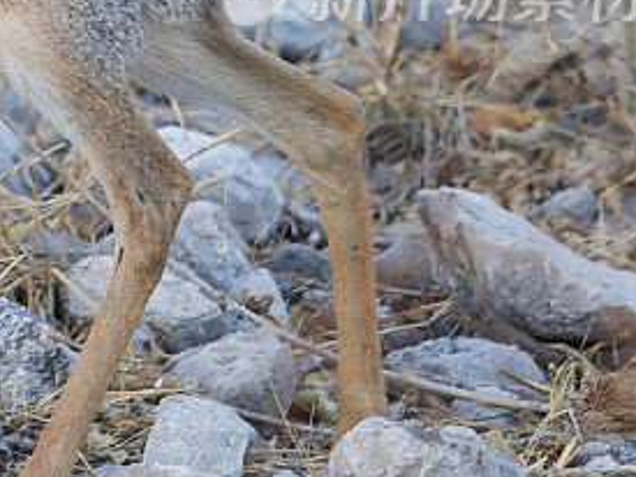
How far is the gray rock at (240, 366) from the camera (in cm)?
971.1
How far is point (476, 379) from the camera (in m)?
10.117
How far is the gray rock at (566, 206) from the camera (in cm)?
1162.5
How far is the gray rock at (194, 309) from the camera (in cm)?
1044.5
